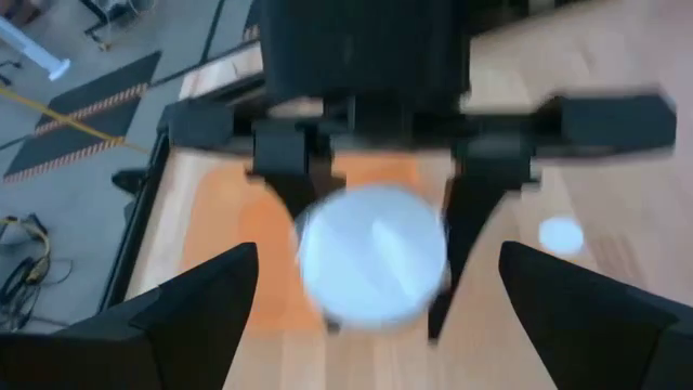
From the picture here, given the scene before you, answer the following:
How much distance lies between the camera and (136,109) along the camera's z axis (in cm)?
270.2

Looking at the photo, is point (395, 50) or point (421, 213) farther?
point (421, 213)

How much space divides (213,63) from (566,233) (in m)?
0.65

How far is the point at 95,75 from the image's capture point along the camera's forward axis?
339.8 cm

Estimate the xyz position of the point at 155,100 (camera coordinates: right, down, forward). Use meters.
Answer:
(-1.479, -0.748, 2.655)

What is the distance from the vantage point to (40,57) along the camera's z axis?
3.80m

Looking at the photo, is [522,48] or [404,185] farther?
[522,48]

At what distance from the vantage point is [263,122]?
0.444 ft

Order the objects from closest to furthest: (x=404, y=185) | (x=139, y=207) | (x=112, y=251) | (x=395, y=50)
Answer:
(x=395, y=50)
(x=404, y=185)
(x=139, y=207)
(x=112, y=251)

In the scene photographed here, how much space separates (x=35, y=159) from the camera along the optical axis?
301.0 cm

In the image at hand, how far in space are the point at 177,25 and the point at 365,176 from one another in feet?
11.77

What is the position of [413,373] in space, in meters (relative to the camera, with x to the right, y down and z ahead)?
(0.052, 0.142, 0.283)

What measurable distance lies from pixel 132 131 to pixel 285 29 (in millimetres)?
2984

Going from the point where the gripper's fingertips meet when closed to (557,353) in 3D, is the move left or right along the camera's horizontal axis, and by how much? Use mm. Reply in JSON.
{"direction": "right", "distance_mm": 39}

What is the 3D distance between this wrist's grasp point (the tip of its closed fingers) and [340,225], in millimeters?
17

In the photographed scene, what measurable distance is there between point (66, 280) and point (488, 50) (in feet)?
8.30

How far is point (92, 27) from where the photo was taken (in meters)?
4.14

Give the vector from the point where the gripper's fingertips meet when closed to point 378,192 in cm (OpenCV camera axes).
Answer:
(0.0, -2.1, 0.7)

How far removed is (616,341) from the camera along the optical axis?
0.217 ft

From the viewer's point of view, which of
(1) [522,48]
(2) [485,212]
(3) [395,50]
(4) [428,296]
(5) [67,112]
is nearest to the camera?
(3) [395,50]

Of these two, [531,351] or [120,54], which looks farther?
[120,54]

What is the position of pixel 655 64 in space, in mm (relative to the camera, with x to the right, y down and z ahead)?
(287, -125, 325)

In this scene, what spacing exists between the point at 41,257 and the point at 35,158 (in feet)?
4.25

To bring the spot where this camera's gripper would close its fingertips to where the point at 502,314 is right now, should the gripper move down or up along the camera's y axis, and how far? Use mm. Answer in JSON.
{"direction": "down", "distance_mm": 74}

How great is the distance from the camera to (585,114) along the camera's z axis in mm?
103

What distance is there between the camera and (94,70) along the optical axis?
3.48 meters

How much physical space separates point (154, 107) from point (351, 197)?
2.96 metres
